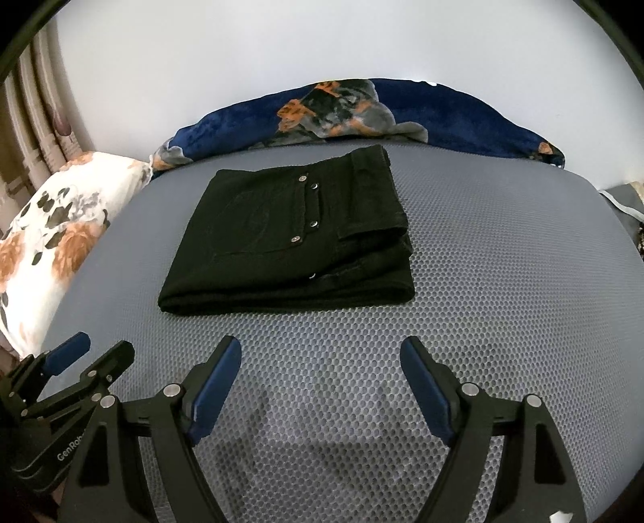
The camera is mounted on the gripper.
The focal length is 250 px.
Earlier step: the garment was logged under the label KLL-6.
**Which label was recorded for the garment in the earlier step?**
KLL-6

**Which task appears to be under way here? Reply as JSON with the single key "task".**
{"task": "folding a dark garment"}

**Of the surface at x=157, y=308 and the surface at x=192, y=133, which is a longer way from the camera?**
The surface at x=192, y=133.

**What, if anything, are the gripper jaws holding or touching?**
The jaws are open and not holding anything.

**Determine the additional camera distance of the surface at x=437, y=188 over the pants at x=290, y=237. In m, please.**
~0.08 meters.

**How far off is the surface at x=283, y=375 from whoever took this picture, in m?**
~0.18 meters.

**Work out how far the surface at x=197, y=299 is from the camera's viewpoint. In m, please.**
~0.22 meters.

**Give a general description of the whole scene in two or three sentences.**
A dark, buttoned garment lies neatly folded on a grey mesh-textured surface. Behind it is a navy fabric with an orange and grey floral pattern against a pale wall, and a white floral pillow and curtains are on the left. Black gripper arms with dark blue pads reach in from the bottom of the view.

